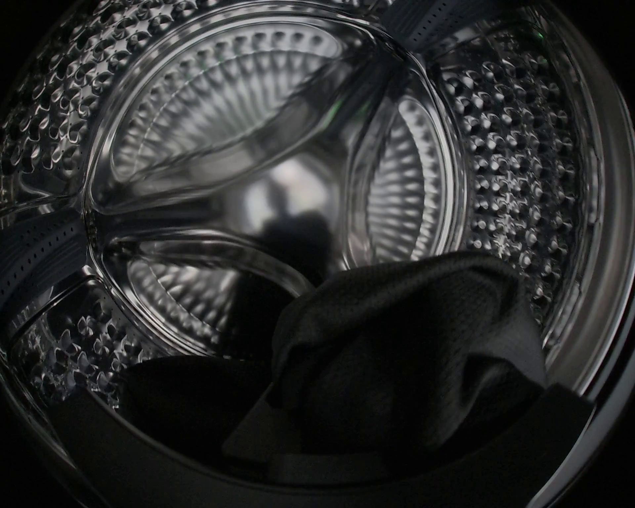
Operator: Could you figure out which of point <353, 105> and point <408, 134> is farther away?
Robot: point <408, 134>
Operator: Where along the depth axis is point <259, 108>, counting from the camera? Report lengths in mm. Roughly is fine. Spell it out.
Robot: one hundred sixteen millimetres
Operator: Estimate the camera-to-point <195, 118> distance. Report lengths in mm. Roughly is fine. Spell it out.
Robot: one hundred ten millimetres
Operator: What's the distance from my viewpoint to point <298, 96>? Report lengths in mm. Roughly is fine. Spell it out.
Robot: one hundred nineteen millimetres
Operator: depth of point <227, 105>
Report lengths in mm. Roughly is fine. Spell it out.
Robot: one hundred thirteen millimetres
